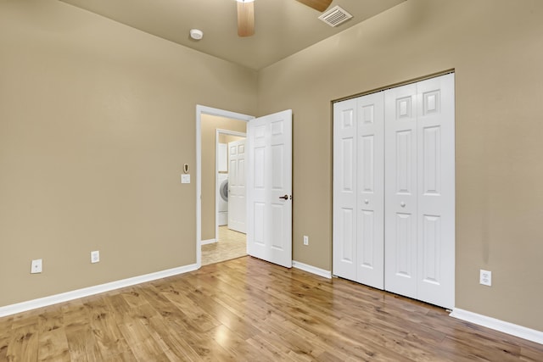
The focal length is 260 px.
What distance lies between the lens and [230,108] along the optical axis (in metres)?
3.77

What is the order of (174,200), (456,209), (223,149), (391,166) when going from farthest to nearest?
(223,149) → (174,200) → (391,166) → (456,209)

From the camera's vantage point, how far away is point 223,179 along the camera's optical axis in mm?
6391

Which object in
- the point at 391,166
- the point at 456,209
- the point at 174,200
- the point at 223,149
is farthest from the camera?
the point at 223,149

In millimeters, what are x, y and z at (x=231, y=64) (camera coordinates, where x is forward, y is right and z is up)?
(3785, -577, 1663)

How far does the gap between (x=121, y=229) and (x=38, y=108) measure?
1361 millimetres

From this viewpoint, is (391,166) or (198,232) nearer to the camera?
(391,166)

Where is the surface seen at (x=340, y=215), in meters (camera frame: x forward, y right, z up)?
(3.11, 0.81, -0.41)

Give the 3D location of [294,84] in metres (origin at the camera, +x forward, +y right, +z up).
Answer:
(3.56, 0.31, 1.30)

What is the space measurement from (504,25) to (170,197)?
3.53 meters

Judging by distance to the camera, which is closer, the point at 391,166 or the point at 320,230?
the point at 391,166

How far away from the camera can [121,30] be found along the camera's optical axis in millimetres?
2855

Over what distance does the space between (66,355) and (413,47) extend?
3.67 meters

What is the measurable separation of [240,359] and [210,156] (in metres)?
3.64

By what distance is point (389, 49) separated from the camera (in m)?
2.64

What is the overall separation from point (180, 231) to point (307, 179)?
1.73m

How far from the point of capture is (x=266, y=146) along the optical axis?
12.3 feet

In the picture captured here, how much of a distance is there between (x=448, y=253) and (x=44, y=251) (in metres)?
3.63

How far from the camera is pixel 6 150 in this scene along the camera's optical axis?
2.26m

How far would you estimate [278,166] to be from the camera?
3.60 meters

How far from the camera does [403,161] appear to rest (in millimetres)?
2588

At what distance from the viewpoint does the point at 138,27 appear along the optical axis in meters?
2.92

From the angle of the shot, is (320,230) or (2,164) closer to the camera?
(2,164)
